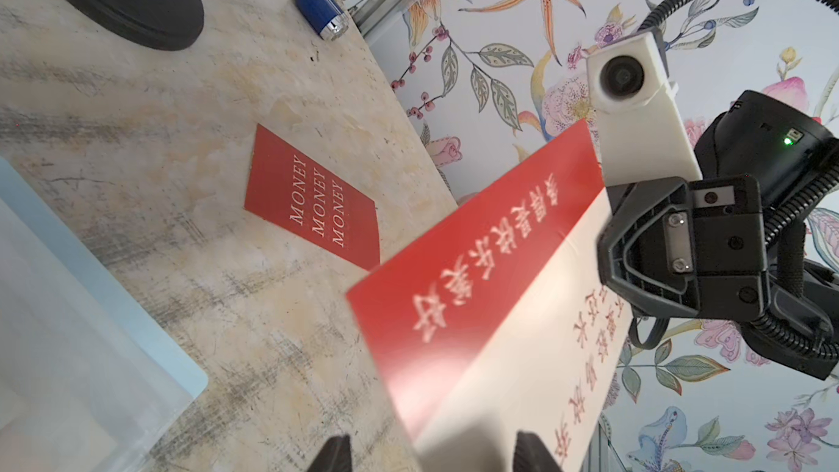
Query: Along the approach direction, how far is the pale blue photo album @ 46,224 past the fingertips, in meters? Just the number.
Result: 0.114
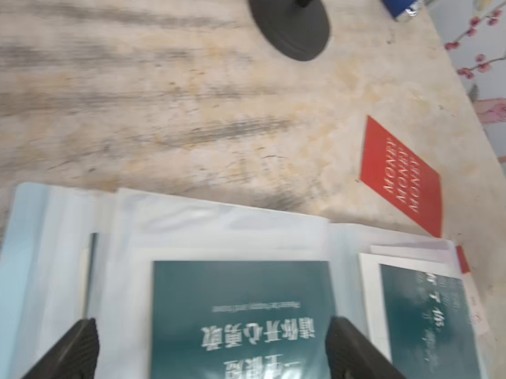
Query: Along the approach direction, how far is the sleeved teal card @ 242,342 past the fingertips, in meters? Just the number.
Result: 0.064
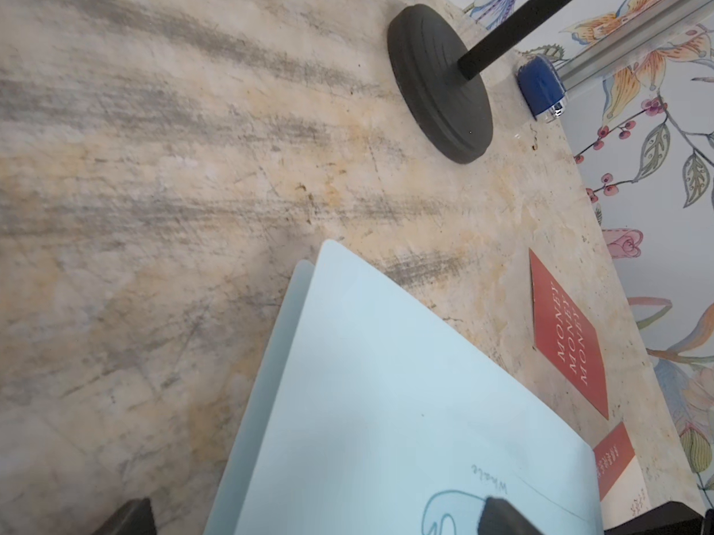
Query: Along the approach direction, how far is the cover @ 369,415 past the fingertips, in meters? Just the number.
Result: 0.047
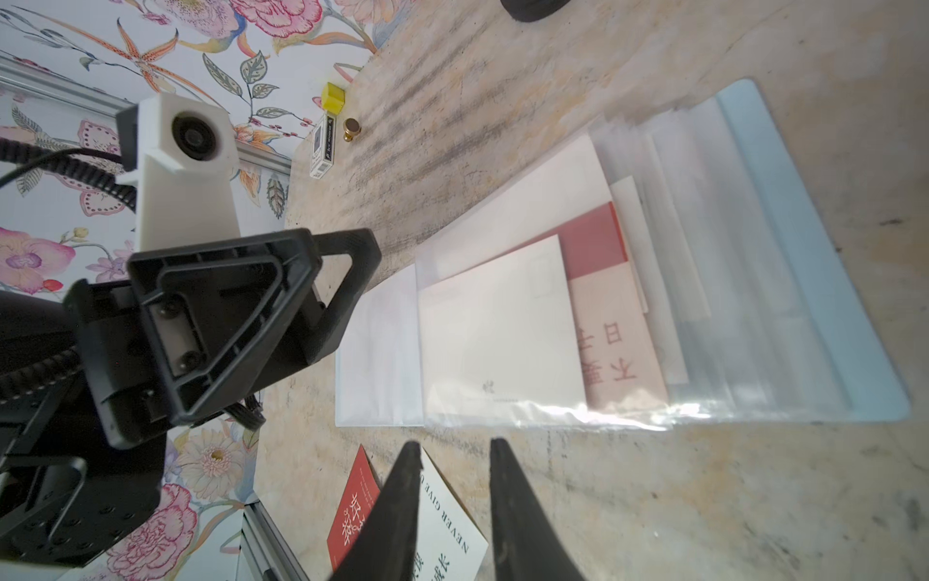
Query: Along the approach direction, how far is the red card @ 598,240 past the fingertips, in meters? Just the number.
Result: 0.097
